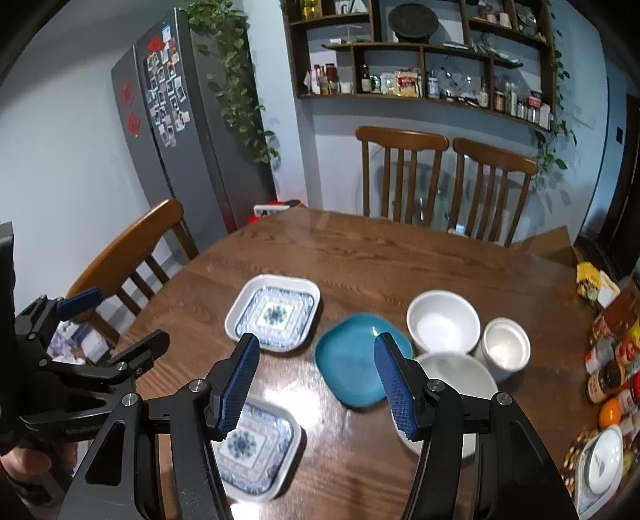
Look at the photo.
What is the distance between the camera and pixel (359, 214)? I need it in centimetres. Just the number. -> 158.4
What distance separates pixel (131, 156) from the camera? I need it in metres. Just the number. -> 1.236
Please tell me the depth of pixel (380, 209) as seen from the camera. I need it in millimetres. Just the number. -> 1368
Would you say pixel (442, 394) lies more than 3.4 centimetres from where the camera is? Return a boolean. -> true
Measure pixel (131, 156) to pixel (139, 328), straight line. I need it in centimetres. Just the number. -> 156.3
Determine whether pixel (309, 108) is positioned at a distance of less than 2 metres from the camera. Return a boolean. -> true
